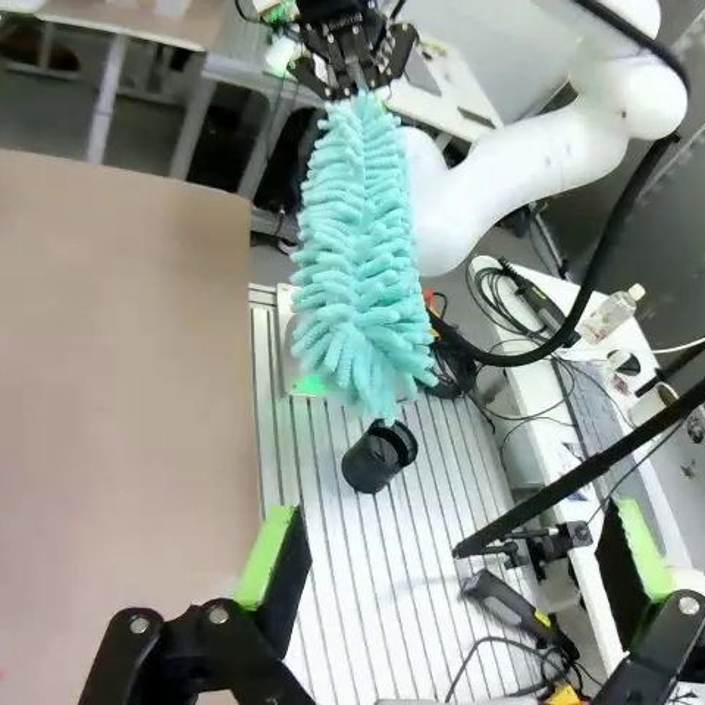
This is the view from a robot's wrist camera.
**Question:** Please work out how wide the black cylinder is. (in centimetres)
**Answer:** 6.5 cm

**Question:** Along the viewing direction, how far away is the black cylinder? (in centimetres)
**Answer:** 66.8 cm

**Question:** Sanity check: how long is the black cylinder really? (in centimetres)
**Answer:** 10.4 cm

